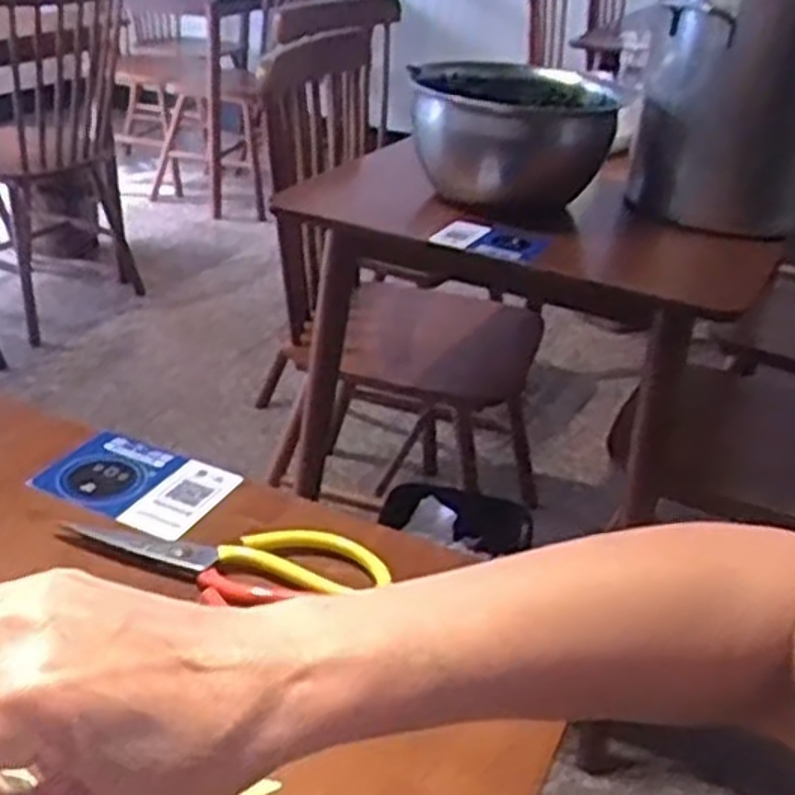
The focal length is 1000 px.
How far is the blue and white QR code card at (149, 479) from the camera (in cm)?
69.4
